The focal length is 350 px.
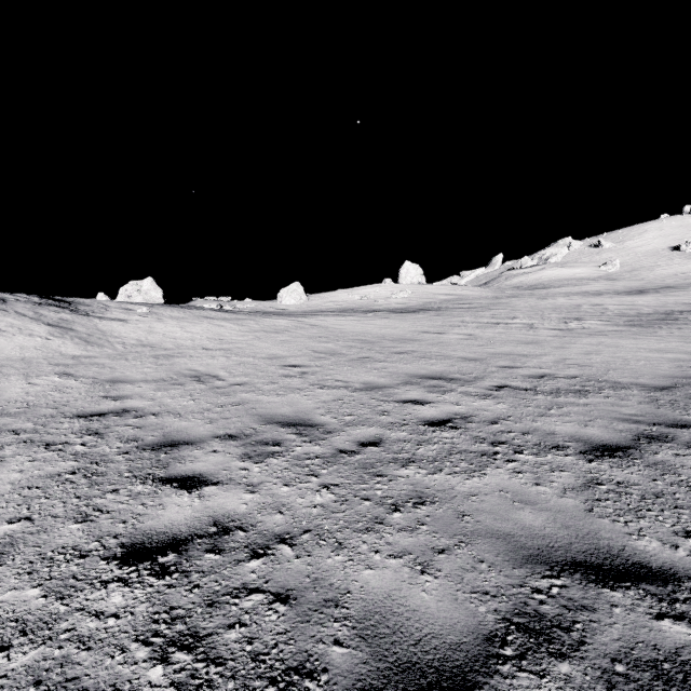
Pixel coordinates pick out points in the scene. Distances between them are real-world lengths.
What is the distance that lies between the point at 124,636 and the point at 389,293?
1486 inches

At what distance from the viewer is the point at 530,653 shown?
1945 millimetres

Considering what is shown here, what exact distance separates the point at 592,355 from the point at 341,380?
8.15 meters

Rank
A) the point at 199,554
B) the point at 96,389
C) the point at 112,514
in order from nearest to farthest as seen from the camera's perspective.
the point at 199,554 → the point at 112,514 → the point at 96,389

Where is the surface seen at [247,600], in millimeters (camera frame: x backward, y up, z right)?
(-2367, -1749, -669)

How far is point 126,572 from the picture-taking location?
8.64 feet

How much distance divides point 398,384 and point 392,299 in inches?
1079

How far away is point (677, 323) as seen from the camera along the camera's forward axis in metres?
17.2

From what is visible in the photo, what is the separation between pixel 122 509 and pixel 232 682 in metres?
2.22

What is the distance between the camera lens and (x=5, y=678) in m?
1.91

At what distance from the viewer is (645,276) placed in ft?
218

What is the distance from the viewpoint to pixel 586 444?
466 cm

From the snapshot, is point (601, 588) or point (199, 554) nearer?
point (601, 588)

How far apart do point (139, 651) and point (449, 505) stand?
2.62m

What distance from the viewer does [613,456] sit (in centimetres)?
430

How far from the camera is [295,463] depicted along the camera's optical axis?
14.1 feet

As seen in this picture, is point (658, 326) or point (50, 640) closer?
point (50, 640)

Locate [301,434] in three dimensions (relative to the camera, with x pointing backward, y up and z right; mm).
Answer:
(-5164, -1331, -654)

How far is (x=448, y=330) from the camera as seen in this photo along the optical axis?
16.2 m

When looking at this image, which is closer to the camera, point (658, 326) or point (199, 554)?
point (199, 554)

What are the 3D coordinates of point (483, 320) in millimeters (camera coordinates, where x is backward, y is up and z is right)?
(-19734, 1449, 7863)

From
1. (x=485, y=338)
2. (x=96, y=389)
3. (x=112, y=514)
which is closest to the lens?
(x=112, y=514)

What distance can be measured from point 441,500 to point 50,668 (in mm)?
3064
